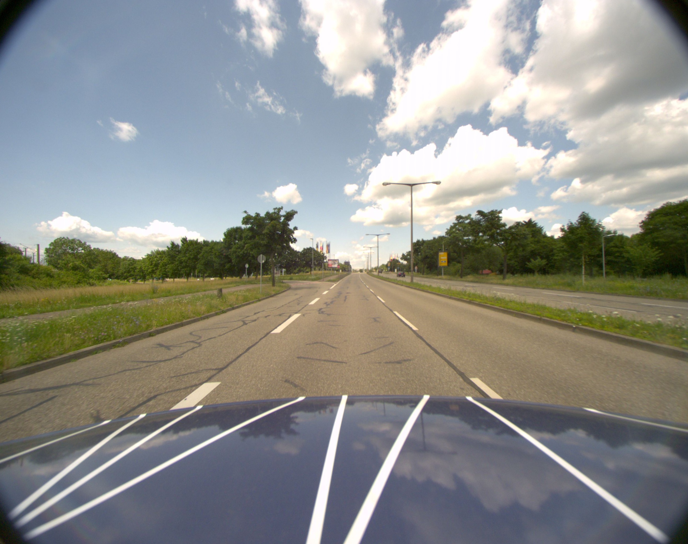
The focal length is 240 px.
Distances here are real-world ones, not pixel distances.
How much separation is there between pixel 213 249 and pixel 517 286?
55.3 metres

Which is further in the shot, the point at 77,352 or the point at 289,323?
the point at 289,323

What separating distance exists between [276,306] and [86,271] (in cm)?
7717

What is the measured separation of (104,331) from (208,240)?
73.4m

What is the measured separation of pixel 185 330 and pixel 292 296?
10.7 m

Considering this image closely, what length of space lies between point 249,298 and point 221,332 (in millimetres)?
7740

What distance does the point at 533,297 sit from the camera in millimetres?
15268

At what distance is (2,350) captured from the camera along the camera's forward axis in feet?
14.7

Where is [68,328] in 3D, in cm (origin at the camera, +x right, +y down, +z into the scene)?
(-674, 130, 590)

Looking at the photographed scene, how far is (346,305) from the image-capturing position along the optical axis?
12294 millimetres

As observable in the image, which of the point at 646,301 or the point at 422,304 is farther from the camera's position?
the point at 646,301

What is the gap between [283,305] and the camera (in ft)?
43.8

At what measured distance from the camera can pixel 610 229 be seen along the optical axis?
1474 inches

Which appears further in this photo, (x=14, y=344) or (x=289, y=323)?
(x=289, y=323)

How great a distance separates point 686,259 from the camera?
93.9ft

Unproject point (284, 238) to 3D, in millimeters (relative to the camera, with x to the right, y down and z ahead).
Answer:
(-6384, -3813, 25340)

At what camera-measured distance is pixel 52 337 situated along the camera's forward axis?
212 inches

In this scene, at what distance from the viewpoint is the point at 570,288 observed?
20216 millimetres

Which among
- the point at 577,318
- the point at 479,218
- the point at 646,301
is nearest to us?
the point at 577,318

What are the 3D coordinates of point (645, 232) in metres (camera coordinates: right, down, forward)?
(35.44, -4.96, 28.54)

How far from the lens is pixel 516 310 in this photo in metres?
8.25

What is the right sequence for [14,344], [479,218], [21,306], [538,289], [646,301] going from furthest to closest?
[479,218], [538,289], [646,301], [21,306], [14,344]

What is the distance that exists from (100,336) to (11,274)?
5839 centimetres
